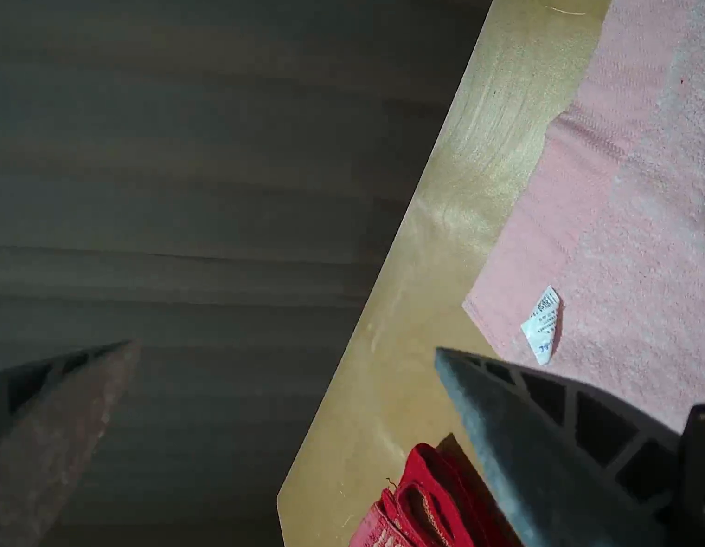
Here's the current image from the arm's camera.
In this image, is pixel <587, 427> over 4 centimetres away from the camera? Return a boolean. True
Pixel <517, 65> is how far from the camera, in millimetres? Looks like 316 millimetres.
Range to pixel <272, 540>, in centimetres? 215.7 centimetres.
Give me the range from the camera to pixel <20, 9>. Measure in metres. Close to 0.609 metres.
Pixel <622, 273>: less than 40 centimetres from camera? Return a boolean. True
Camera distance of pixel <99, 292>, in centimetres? Close to 106.3 centimetres.
